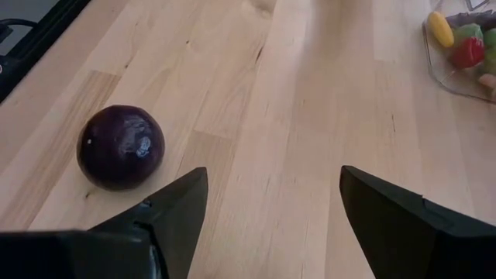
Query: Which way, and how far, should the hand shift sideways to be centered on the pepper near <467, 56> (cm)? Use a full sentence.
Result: The side offset from the fingertips to the pepper near <467, 56> works out to 28 centimeters to the right.
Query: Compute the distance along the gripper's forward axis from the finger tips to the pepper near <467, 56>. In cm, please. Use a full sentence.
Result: The approach depth from the fingertips to the pepper near <467, 56> is about 24 centimeters.
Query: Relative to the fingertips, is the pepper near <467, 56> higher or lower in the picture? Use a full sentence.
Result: The pepper near <467, 56> is higher in the picture.
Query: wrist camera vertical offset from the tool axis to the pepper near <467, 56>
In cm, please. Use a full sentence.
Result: The up/down offset of the pepper near <467, 56> from the tool axis, in the gripper frame, is 4 centimeters up.
